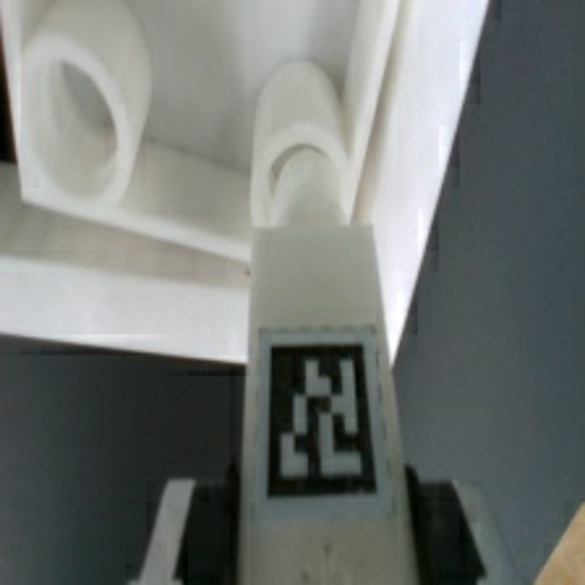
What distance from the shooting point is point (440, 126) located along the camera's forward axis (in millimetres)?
124

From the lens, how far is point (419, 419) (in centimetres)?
22.0

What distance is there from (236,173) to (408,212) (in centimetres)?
6.4

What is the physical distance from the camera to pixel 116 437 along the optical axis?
0.709ft

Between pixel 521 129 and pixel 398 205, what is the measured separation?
6.1 cm

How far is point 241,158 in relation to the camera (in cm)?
15.6

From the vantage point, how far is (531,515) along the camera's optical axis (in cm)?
25.8

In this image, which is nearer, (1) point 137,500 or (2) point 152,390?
(2) point 152,390

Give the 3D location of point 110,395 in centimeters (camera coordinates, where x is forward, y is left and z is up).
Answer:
(20.4, 9.2, -3.0)

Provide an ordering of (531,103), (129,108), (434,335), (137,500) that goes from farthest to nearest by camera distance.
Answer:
1. (137,500)
2. (434,335)
3. (531,103)
4. (129,108)

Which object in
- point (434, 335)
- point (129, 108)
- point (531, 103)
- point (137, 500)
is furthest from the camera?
point (137, 500)

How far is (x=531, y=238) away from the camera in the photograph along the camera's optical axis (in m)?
0.178

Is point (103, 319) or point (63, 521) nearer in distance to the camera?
point (103, 319)

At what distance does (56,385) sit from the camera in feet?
0.658

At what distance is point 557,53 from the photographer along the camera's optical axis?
0.483ft

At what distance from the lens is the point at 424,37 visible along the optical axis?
114mm

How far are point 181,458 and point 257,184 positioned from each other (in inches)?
5.60

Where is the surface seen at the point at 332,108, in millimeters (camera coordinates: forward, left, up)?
(134, -12, 33)

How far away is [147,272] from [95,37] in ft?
0.141

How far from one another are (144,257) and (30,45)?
0.047 metres

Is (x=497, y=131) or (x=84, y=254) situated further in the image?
(x=497, y=131)

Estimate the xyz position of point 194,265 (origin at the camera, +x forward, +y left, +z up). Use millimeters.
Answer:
(143, 35, 4)

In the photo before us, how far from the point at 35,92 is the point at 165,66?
1.55 inches
